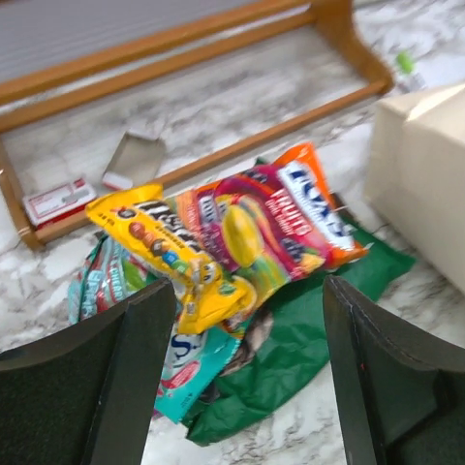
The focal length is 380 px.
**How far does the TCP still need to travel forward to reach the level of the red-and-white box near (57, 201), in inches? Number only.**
8.2

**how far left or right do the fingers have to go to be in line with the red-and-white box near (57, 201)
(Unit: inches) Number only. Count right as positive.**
-8.4

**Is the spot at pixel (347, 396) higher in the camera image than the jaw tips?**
no

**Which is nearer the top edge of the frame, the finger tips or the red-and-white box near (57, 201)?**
the red-and-white box near (57, 201)

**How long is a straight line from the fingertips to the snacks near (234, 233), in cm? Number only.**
14.4

